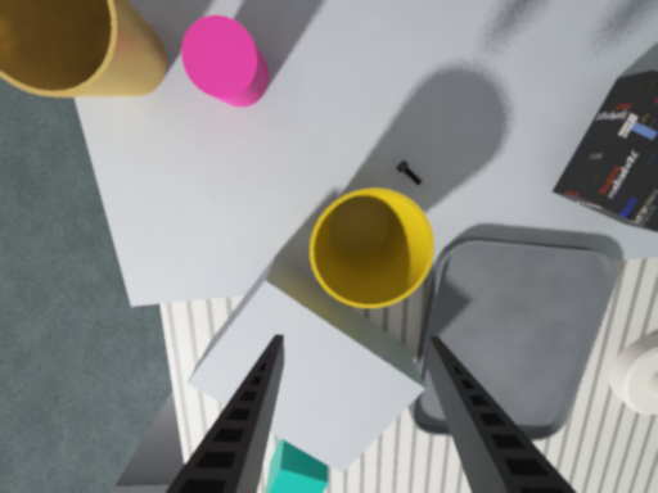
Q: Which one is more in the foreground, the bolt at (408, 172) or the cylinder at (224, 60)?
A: Closer: the cylinder
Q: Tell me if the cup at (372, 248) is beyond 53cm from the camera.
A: No
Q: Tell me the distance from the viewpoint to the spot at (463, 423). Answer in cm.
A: Its depth is about 12.3cm.
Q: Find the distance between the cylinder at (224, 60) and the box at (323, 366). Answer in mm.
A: About 244mm apart.
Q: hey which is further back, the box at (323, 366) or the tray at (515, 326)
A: The more distant is the tray.
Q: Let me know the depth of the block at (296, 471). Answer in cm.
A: It's roughly 34.1cm from the lens.
